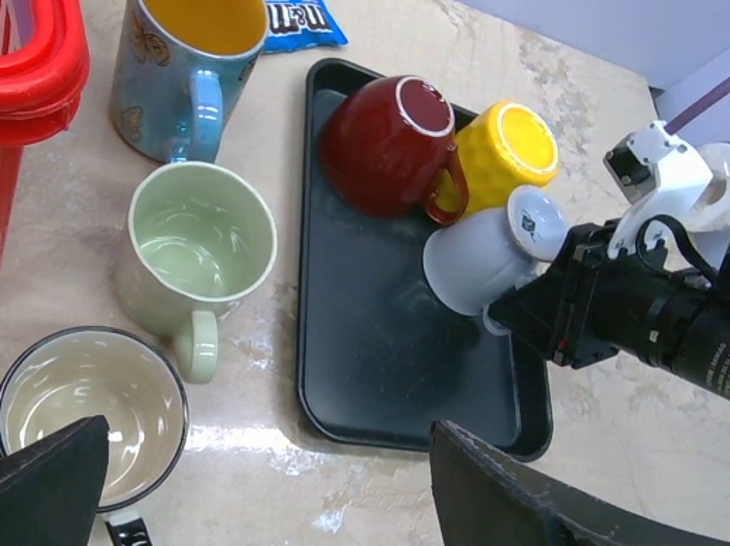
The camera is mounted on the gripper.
Which of the red mug near <387, 141> and the pale green ceramic mug near <198, 250> is the more distant one from the gripper's fingertips? Answer: The red mug.
For a robot that picked up the black plastic tray near <393, 363>, which way would it carry it to reach the pale green ceramic mug near <198, 250>, left or right in the frame? Answer: Left.
For moving the black plastic tray near <393, 363> to the red mug near <387, 141>, state the direction in the image: up or down. Answer: Up.
